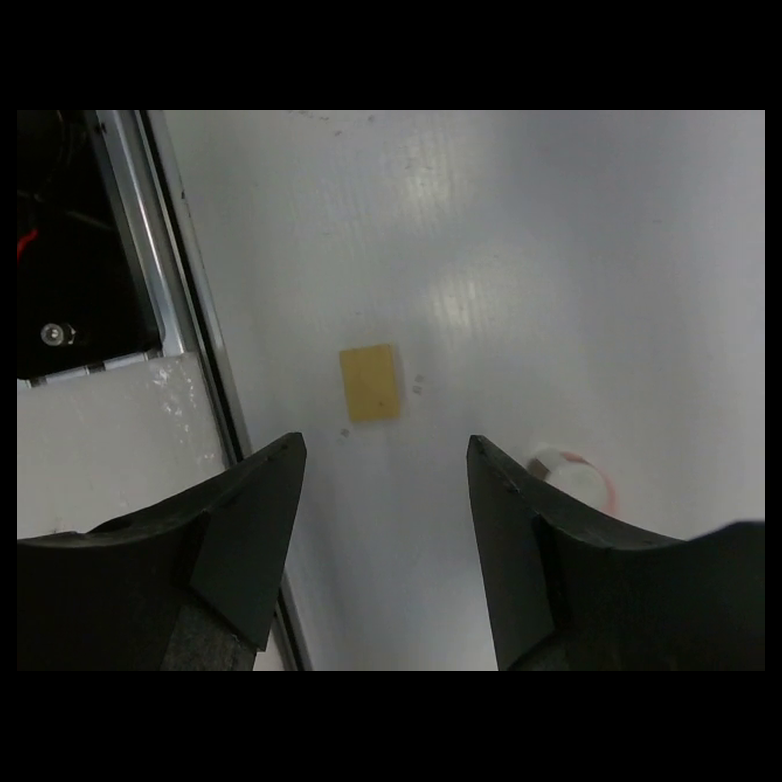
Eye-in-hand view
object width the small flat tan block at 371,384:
2.4 cm.
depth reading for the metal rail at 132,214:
19.2 cm.
